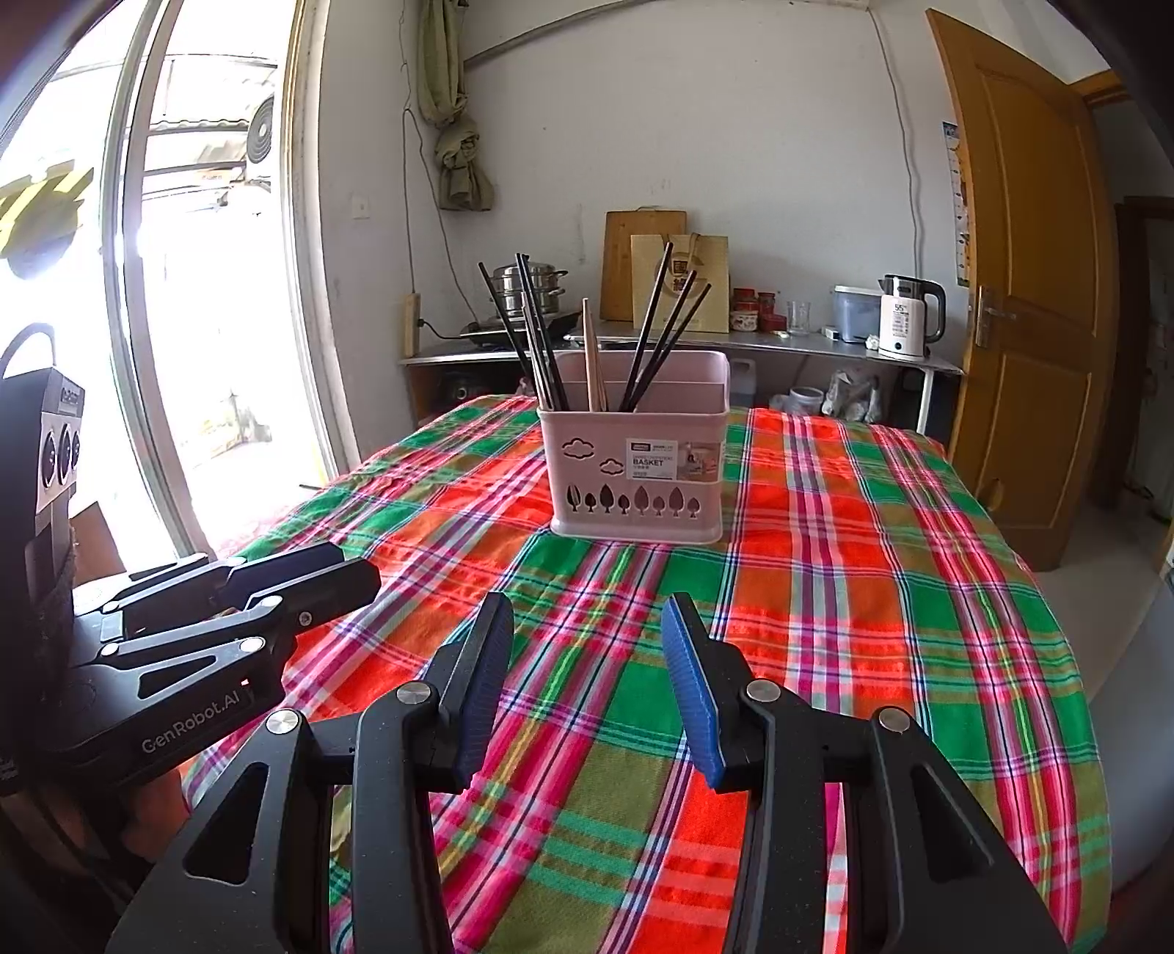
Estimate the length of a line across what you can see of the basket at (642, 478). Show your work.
Physical span ~ 14.0 cm
Edge pixels: (544, 447), (724, 447)
Apparent span = 724 - 544 = 180 px
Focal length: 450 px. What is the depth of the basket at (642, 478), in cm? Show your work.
Depth = focal length * physical span / apparent span = 450 * 14.0 / 180 = 35.0 cm
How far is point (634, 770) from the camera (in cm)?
19.1
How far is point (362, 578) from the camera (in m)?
0.152
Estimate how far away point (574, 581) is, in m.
0.330
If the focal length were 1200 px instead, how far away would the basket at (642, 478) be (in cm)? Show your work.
Depth = focal length * physical span / apparent span = 1200 * 14.0 / 180 = 93.3 cm
